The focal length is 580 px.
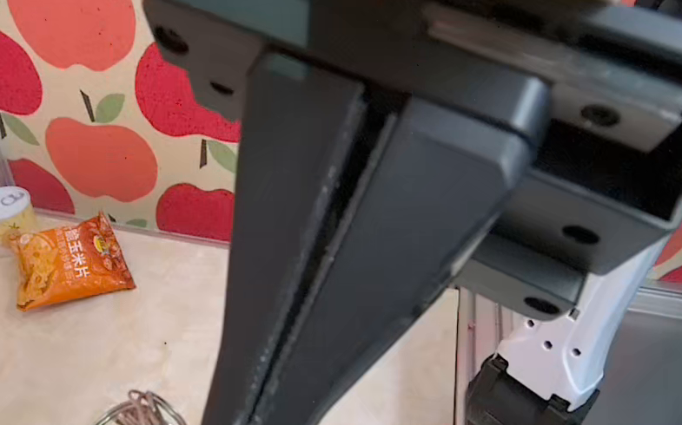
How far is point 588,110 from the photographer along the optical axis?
108mm

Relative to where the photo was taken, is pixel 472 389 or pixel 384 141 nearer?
pixel 384 141

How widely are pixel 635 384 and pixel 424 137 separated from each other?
676mm

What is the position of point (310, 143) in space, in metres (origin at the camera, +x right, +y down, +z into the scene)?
(-0.006, -0.010, 0.096)

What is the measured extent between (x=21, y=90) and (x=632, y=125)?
0.883 meters

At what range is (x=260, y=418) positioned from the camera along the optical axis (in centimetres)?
9.4

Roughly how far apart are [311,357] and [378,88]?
0.042m

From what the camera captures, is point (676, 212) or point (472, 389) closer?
point (676, 212)

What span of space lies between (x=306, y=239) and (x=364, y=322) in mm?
15

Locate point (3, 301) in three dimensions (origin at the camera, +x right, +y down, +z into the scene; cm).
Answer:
(-43.8, 10.7, 68.4)

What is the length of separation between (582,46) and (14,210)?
79.9 centimetres

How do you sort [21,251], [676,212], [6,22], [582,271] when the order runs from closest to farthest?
[676,212], [582,271], [21,251], [6,22]

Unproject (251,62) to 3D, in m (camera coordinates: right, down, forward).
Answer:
(-0.017, -0.025, 0.108)

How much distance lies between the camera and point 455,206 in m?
0.093

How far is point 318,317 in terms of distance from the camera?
9.3 cm

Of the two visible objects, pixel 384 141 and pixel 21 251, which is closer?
pixel 384 141

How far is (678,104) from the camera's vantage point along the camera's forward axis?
4.05 inches

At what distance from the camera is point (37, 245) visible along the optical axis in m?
0.705

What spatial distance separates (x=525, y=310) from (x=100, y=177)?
83.3 cm

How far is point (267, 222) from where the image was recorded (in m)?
0.096

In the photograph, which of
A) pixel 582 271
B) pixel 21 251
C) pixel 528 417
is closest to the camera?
pixel 582 271

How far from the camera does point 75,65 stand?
76.9 centimetres

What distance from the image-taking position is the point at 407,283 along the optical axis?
0.093 metres
